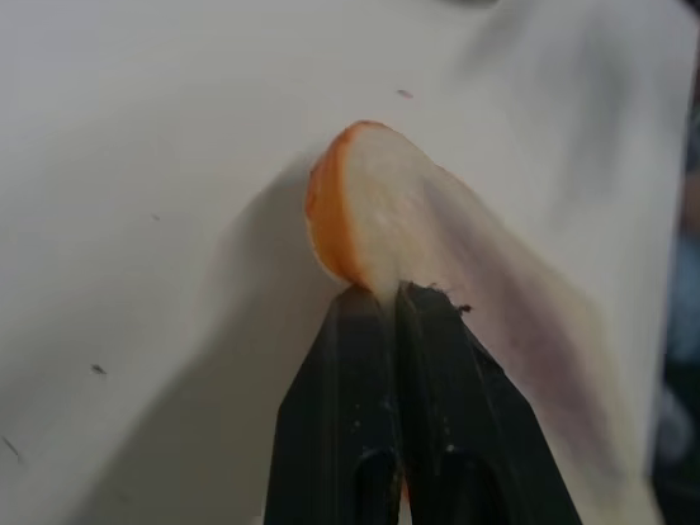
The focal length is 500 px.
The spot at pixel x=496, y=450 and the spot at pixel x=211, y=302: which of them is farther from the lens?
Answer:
Looking at the spot at pixel x=496, y=450 and the spot at pixel x=211, y=302, the one further back is the spot at pixel x=211, y=302.
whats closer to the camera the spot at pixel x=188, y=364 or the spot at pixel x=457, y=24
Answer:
In the comparison between the spot at pixel x=188, y=364 and the spot at pixel x=457, y=24, the closer to the camera is the spot at pixel x=188, y=364.
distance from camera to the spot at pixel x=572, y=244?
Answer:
Looking through the camera, the spot at pixel x=572, y=244 is about 8.1 in away.
